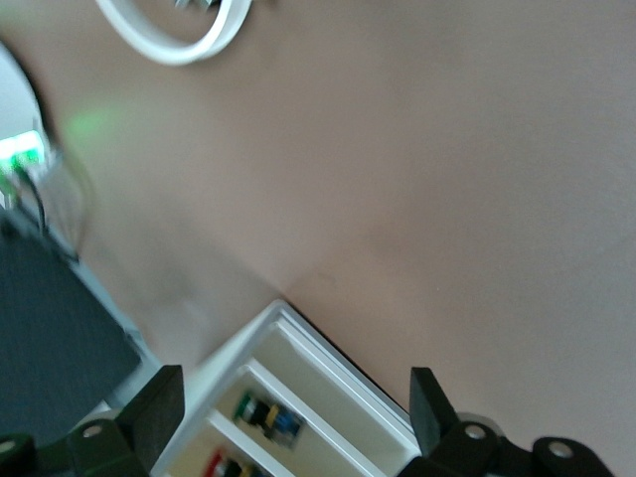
closer to camera (the surface at <431, 35> vs the surface at <190, 301>): the surface at <431, 35>
the surface at <524, 87> depth: 9.6 in
camera proximity the surface at <581, 209> vs the surface at <343, 251>: the surface at <581, 209>
the surface at <560, 67> depth estimate: 9.1 in
